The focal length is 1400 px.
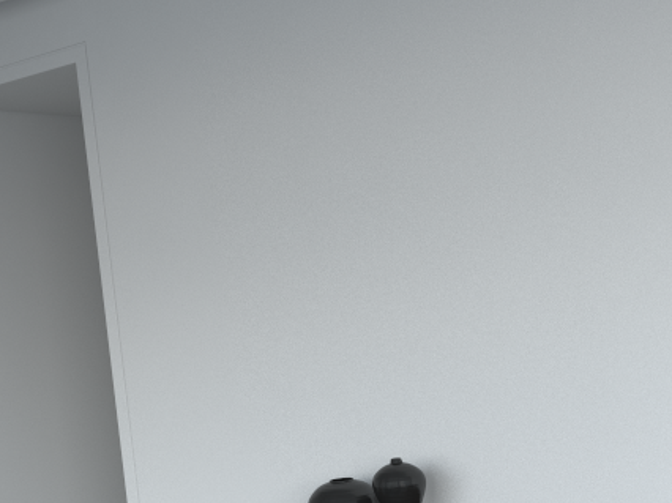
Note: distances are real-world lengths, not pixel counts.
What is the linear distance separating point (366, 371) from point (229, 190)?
86 cm

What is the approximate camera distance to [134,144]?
537 cm

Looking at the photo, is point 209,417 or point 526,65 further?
point 209,417

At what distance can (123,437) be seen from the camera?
5490mm

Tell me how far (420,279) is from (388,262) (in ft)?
0.44

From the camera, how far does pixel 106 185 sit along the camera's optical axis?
5.47 m

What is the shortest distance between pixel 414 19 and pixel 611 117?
0.76 metres

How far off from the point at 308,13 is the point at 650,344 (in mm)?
1630

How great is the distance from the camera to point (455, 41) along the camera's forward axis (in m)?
4.57

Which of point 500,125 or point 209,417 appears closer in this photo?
point 500,125

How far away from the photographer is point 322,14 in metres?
4.85

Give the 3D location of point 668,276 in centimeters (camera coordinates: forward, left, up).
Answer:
(421, -96, -7)

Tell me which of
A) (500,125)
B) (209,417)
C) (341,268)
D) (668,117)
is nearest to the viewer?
(668,117)

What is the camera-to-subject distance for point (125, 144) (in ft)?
17.7

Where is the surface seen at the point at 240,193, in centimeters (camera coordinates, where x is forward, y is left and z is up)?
(509, 35, 21)

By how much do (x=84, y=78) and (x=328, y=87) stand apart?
1190 mm

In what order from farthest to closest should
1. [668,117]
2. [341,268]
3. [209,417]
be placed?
1. [209,417]
2. [341,268]
3. [668,117]

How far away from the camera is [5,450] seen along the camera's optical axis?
6227mm

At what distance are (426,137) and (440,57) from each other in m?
0.27

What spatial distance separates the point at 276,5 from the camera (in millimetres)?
4958

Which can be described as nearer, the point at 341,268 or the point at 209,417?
the point at 341,268

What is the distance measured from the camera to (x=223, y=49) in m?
5.11

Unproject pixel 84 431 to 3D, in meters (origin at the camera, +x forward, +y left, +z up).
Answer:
(6.65, 1.21, -0.86)
